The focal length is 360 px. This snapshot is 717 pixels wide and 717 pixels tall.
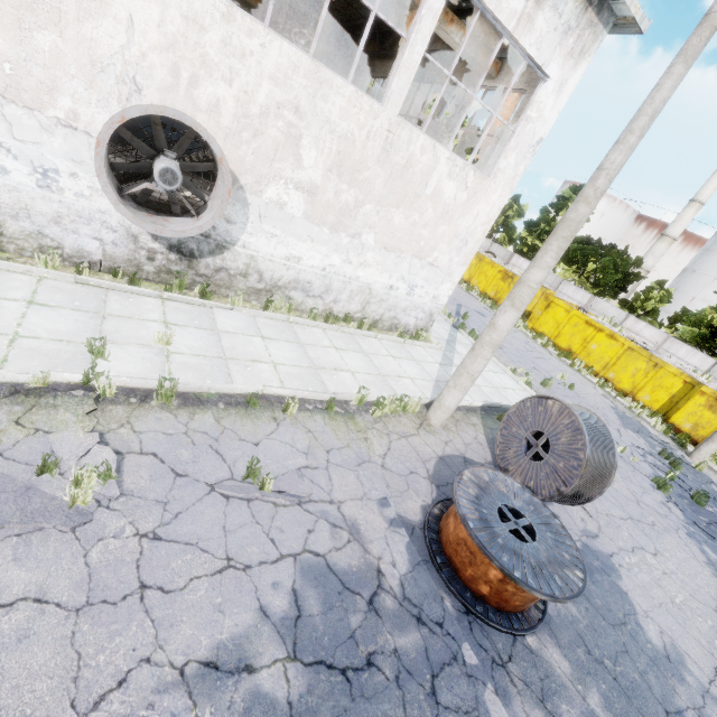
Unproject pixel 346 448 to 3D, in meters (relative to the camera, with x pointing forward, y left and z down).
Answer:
(6.32, 0.21, 1.59)

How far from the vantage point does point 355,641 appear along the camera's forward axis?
150 inches

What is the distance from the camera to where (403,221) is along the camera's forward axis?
10.0m

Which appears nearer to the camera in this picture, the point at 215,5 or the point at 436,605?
the point at 436,605

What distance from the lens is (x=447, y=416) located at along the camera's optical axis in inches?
321

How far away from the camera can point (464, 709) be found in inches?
147

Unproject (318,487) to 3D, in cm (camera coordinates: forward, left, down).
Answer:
(532, 59, 192)

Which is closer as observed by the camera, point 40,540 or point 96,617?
point 96,617

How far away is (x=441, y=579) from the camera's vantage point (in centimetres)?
491

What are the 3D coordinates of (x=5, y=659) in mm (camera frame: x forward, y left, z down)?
(2688, 2650, 2255)

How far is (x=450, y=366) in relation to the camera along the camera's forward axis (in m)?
12.0

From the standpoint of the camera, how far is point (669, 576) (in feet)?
24.1

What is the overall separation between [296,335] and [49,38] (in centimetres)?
643

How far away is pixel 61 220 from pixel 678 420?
2486 centimetres

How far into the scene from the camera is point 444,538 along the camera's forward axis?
5.33m

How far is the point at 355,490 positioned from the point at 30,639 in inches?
148

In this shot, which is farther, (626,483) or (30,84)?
(626,483)

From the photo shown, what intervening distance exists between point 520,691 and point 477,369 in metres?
5.04

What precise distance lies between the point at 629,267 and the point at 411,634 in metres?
34.3

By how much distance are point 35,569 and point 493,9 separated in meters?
12.1

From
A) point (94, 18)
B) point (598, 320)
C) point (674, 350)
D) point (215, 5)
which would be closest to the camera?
point (94, 18)

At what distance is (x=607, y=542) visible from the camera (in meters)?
7.39

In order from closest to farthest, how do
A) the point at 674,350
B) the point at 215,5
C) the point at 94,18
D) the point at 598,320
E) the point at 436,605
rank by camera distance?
the point at 436,605
the point at 94,18
the point at 215,5
the point at 598,320
the point at 674,350
